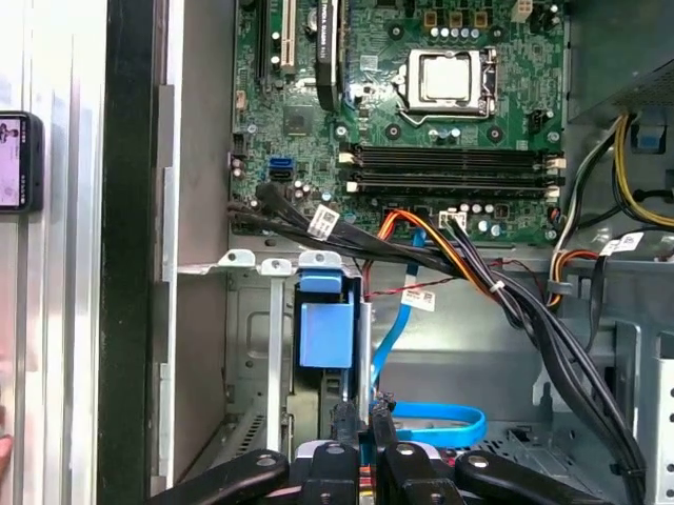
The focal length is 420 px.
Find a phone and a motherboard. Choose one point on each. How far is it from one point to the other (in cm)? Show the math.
Phone: pixel (22, 132), depth ~ 31.8 cm
Motherboard: pixel (377, 105), depth ~ 30.8 cm
Difference in the image plane ~ 27.3 cm
Depth difference = 31.8 - 30.8 = 1.0 cm
Distance = sqrt(difference in the image plane**2 + depth difference**2) = sqrt(27.3**2 + 1.0**2) = 27.3 cm
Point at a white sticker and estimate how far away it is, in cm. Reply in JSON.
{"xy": [323, 221], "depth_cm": 23.9}
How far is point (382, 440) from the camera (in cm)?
12.6
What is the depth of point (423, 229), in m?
0.264
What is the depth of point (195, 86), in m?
0.240
